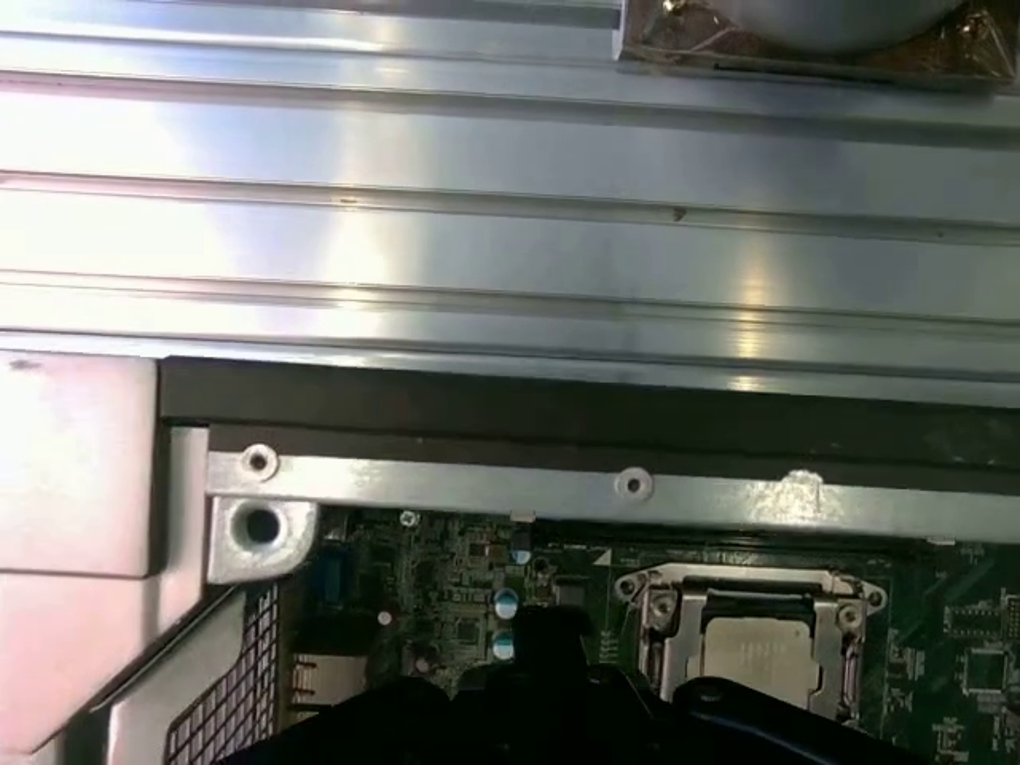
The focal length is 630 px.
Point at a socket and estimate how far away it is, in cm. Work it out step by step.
Location: (749, 630)
Endpoints: (641, 622), (861, 648)
Span in pixels = sqrt((861 - 641)**2 + (648 - 622)**2) = 222 px
True span ~ 8.3 cm
Distance = focal length * true span / span in pixels = 630 * 8.3 / 222 = 23.6 cm
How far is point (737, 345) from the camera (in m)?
0.260
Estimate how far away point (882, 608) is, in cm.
23.9
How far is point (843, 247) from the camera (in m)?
0.261
